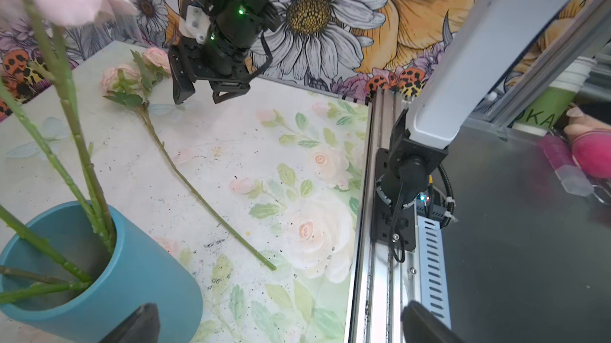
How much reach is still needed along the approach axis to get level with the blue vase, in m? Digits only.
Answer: 0.069
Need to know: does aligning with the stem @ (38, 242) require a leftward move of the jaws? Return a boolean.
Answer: true
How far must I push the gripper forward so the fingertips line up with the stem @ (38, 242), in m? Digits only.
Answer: 0.065
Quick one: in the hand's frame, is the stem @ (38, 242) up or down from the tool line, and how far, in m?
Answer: down: 0.020
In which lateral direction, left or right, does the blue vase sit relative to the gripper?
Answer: left
